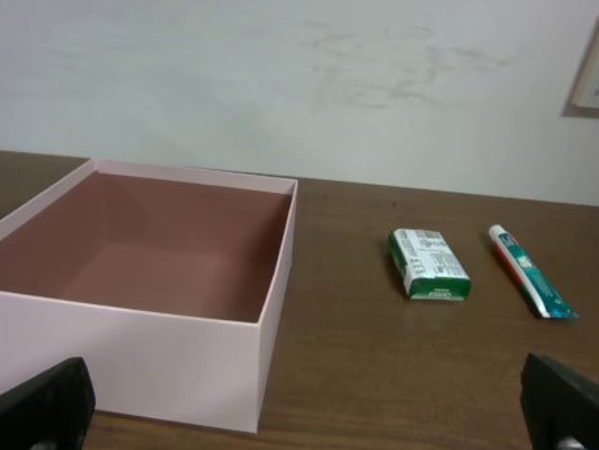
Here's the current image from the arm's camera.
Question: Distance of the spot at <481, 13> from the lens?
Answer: About 0.512 metres.

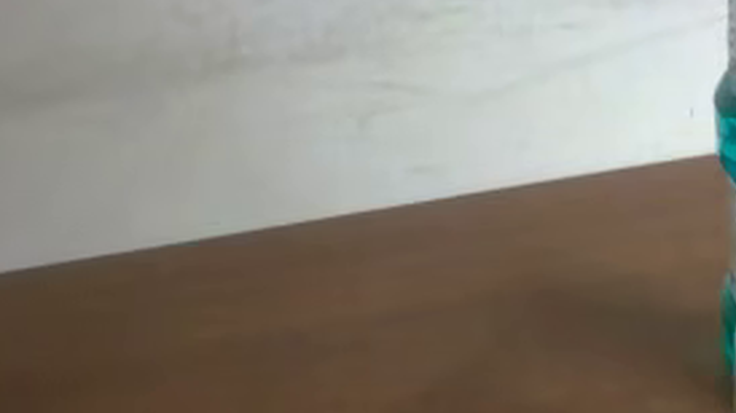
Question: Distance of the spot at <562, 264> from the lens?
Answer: About 0.511 metres.

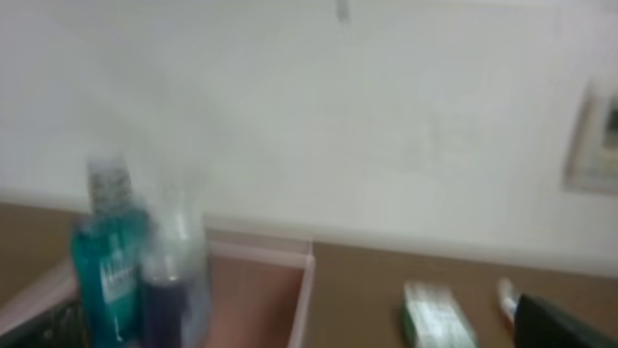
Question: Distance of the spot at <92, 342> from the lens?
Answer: About 0.343 metres.

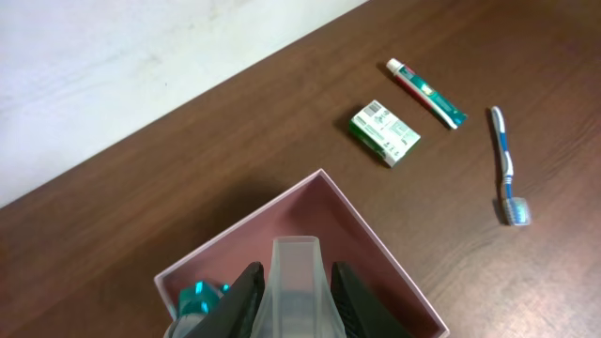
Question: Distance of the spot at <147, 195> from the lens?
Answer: About 0.396 metres.

